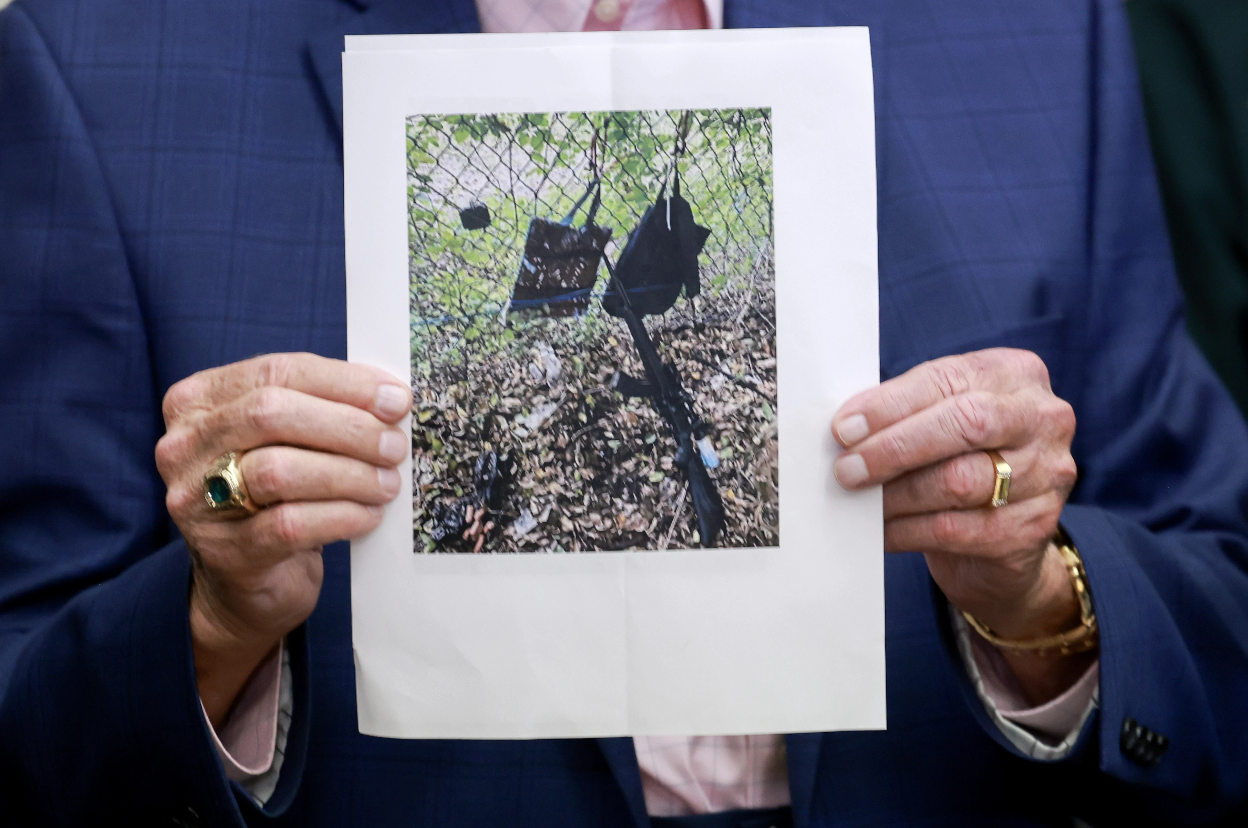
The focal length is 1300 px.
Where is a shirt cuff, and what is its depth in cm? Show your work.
Location: (1013, 707)
Endpoints: (950, 614), (1077, 738)
Span in the image = √((1077 − 950)² + (738 − 614)²) = 177 px
Real span ≈ 7.9 cm
Distance from the camera = focal length × real span ÷ span in the image = 1300 × 7.9 ÷ 177 = 58.0 cm
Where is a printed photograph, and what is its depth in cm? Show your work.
Location: (594, 329)
Endpoints: (590, 112), (598, 550)
Span in the image = √((598 − 590)² + (550 − 112)²) = 438 px
Real span ≈ 16.6 cm
Distance from the camera = focal length × real span ÷ span in the image = 1300 × 16.6 ÷ 438 = 49.3 cm
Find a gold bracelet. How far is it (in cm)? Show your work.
Location: (1061, 639)
Endpoints: (1018, 651), (1087, 584)
Span in the image = √((1087 − 1018)² + (651 − 584)²) = 96 px
Real span ≈ 4.1 cm
Distance from the camera = focal length × real span ÷ span in the image = 1300 × 4.1 ÷ 96 = 55.5 cm
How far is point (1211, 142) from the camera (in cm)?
78.4
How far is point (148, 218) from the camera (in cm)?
61.8
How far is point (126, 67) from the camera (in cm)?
62.9
